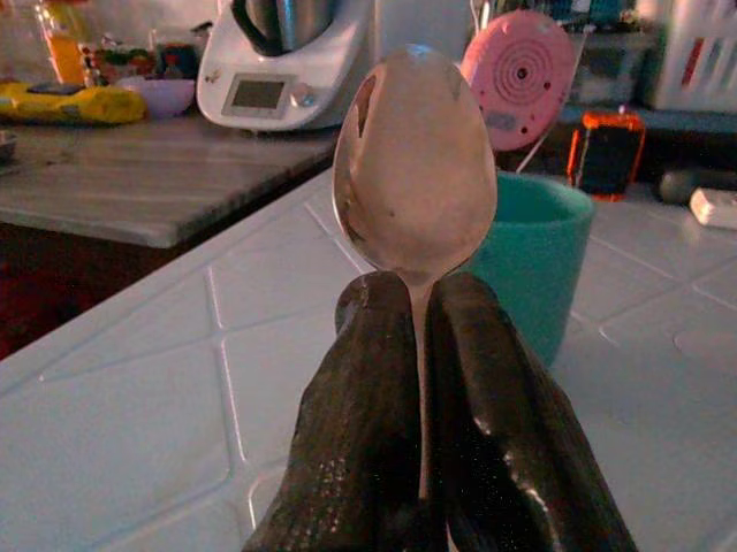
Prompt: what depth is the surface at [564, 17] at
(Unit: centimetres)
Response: 52.3 centimeters.

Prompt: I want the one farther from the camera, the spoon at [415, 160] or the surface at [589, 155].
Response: The surface at [589, 155].

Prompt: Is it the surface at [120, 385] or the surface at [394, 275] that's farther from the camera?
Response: The surface at [120, 385].

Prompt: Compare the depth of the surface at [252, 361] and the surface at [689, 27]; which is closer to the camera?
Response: The surface at [252, 361].

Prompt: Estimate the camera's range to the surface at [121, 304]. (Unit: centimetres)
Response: 29.2 centimeters.

